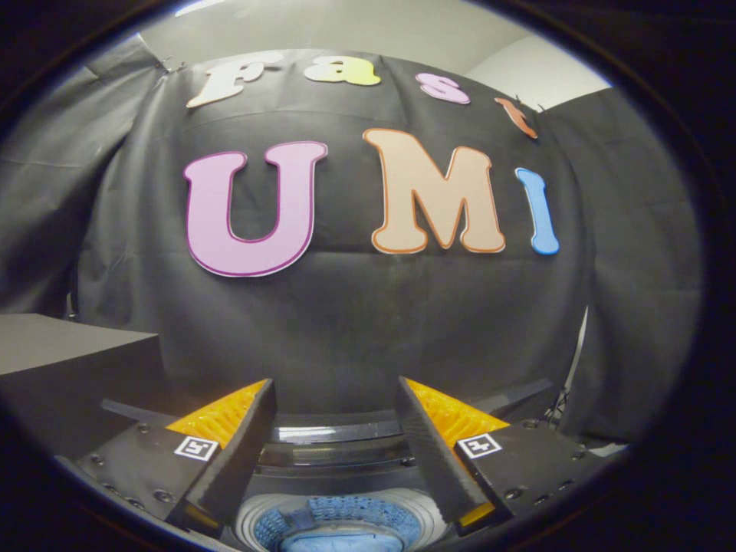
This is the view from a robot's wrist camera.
**Compute the depth of the surface at 243,159 in camera coordinates.**
428 millimetres

**How far is the surface at 189,318 away from the surface at 213,122?**
541 millimetres

**Which is at a greater distance from the camera, the surface at 189,318 or the surface at 345,119?**
the surface at 345,119

**Find the distance between the surface at 369,340 and the camera.**
473 millimetres

**Camera distance of the surface at 345,354?**
463 millimetres

**From this vantage point, how far off is the surface at 213,122?**
413 millimetres

**From where this photo was taken, how far away is the surface at 288,119?**
448 millimetres

